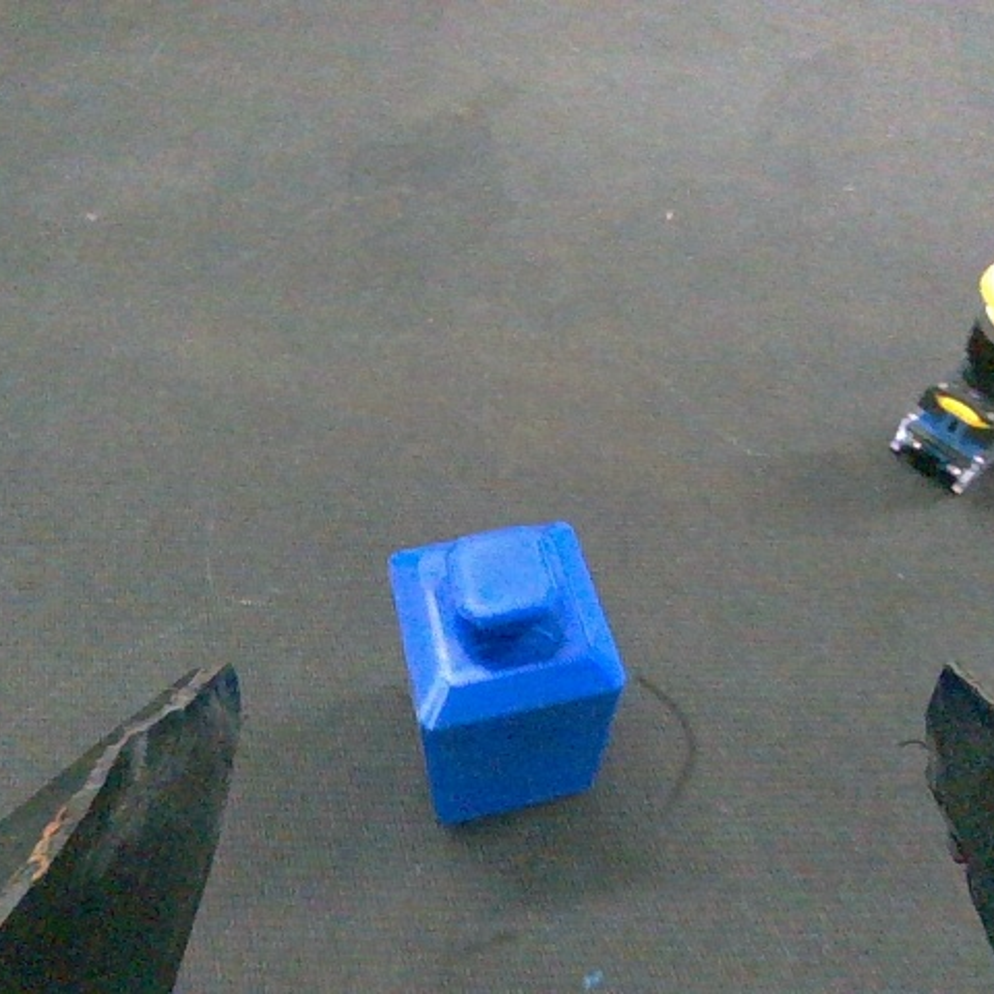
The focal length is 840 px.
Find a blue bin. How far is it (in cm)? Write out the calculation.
Position in the image: (516, 671)
Edges: (412, 689), (615, 648)
Apparent span = sqrt((615 - 412)^2 + (689 - 648)^2) = 207 px
Actual span: about 4.5 cm
Depth = focal length * actual span / apparent span = 840 * 4.5 / 207 = 18.3 cm
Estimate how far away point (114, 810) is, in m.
0.07
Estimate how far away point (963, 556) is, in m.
0.29
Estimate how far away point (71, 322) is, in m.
0.36
